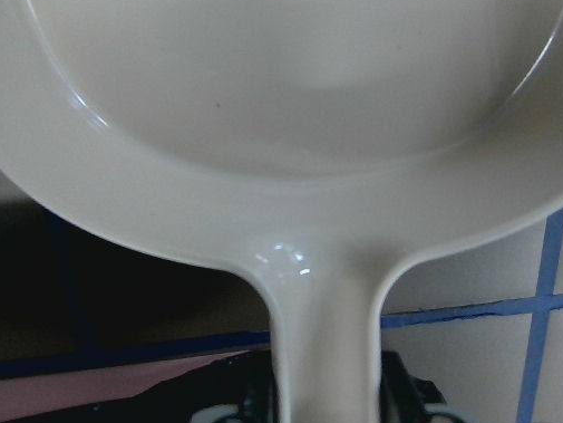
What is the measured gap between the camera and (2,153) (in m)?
0.139

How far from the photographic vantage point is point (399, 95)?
0.199m

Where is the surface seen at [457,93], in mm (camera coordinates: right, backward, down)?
(69, -200, -46)

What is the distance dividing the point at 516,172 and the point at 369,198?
4.8 centimetres

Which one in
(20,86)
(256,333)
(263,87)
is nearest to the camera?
(20,86)

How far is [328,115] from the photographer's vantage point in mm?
198

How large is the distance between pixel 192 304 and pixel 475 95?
0.522 feet

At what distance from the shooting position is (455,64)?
0.198 m

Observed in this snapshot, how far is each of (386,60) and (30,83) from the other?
0.125 metres

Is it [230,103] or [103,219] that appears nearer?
[103,219]

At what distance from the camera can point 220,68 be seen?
0.191 metres

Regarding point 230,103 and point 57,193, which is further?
point 230,103

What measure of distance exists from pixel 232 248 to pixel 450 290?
15.4 cm

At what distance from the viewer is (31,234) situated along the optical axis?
23.3 centimetres

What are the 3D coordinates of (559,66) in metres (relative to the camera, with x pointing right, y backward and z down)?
(0.102, -0.188, -0.053)

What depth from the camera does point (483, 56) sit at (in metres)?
0.198

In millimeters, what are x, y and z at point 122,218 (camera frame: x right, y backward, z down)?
(-46, -151, 2)

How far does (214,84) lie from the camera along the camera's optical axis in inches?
7.61

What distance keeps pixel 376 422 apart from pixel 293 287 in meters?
0.043

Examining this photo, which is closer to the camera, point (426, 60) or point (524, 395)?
point (426, 60)

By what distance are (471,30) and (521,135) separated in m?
0.046

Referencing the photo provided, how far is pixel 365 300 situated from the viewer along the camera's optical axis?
0.151 meters

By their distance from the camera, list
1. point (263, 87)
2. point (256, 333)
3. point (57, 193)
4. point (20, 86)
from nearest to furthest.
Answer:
1. point (57, 193)
2. point (20, 86)
3. point (263, 87)
4. point (256, 333)
